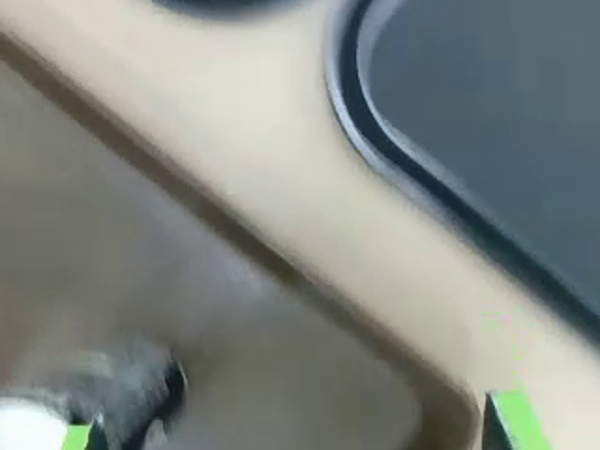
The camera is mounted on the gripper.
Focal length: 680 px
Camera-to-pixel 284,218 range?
11.5 inches

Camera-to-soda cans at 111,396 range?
8.8 inches

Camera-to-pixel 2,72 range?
11.4 inches

